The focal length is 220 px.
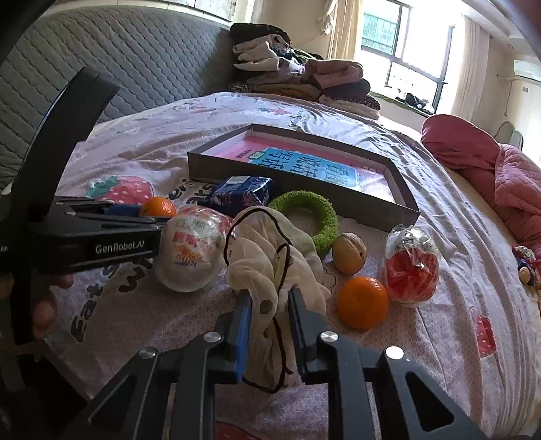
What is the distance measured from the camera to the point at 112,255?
0.088m

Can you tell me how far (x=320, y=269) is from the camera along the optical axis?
0.127 metres

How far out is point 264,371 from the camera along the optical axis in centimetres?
8.9

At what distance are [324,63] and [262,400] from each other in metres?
1.457

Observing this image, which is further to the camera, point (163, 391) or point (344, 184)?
point (344, 184)

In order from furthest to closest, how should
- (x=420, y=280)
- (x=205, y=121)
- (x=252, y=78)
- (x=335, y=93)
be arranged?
(x=252, y=78) > (x=335, y=93) > (x=205, y=121) > (x=420, y=280)

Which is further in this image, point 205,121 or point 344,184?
point 205,121

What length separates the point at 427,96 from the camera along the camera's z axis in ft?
7.634

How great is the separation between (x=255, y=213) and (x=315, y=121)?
1.988 ft

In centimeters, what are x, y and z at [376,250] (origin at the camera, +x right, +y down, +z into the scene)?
(10.6, 2.9, 19.7)

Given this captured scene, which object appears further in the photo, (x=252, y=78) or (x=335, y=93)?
(x=252, y=78)

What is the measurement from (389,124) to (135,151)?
1.305 m

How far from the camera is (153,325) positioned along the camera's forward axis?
113 mm

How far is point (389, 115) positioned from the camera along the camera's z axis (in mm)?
2291

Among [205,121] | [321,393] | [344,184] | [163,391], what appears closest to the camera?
[163,391]

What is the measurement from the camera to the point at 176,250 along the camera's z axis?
0.393 ft

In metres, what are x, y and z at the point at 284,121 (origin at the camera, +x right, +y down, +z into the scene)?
(0.039, -0.284, 0.575)

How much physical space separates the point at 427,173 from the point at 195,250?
59.5 centimetres

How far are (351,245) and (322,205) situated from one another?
0.188ft

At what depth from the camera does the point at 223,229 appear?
5.62 inches

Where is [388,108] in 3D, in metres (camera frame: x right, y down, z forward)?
(1.518, -1.496, 2.246)

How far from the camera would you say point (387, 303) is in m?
0.125

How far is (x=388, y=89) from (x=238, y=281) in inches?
132.12
